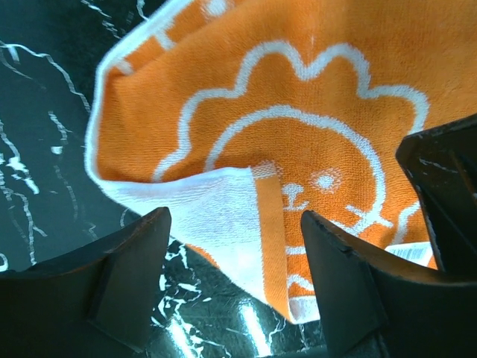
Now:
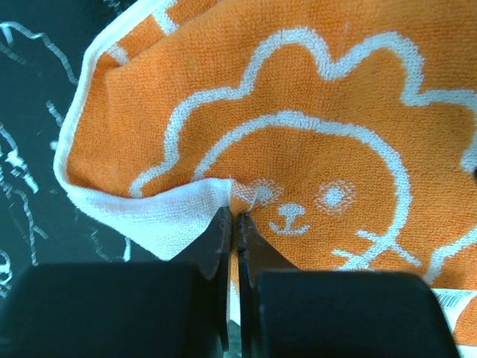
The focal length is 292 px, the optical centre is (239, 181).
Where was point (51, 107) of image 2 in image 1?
[52, 115]
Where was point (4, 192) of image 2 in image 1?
[5, 194]
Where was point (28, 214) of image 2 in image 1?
[28, 214]
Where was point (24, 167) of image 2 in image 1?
[26, 171]
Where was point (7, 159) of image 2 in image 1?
[9, 164]
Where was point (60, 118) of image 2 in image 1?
[62, 125]
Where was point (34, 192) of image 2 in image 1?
[35, 193]
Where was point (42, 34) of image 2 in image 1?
[45, 55]
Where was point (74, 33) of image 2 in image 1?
[74, 52]
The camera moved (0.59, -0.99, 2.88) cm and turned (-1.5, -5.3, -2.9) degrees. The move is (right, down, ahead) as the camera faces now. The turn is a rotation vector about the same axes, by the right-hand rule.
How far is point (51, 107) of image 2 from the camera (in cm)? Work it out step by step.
Match in image 1: (52, 115)
Lens distortion: small
Corrected for the turn = (52, 115) rotated by (1.5, 5.3, 2.9) degrees = (91, 102)
Parallax in x = 91 − 51 = 40 px
Pixels from centre = 91 − 239 = -148 px
Depth = (focal length × move right − pixels from centre × move ahead) / parallax = (292 × 0.59 − (-148) × 2.88) / 40 = (172.28 − (-426.24)) / 40 = 598.52 / 40 = 15.0 cm
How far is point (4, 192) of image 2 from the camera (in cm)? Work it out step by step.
Match in image 1: (5, 194)
Lens distortion: small
Corrected for the turn = (5, 194) rotated by (1.5, 5.3, 2.9) degrees = (46, 175)
Parallax in x = 46 − 4 = 42 px
Pixels from centre = 46 − 239 = -193 px
Depth = (focal length × move right − pixels from centre × move ahead) / parallax = (292 × 0.59 − (-193) × 2.88) / 42 = (172.28 − (-555.84)) / 42 = 728.12 / 42 = 17.3 cm
